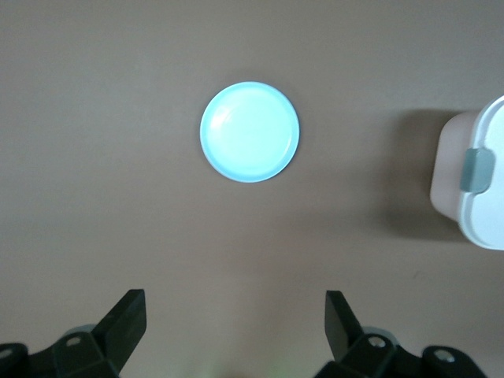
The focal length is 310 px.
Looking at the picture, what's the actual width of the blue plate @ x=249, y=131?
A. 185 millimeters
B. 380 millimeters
A. 185 millimeters

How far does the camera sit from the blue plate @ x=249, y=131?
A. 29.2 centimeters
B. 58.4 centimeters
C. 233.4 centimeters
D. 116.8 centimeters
B. 58.4 centimeters

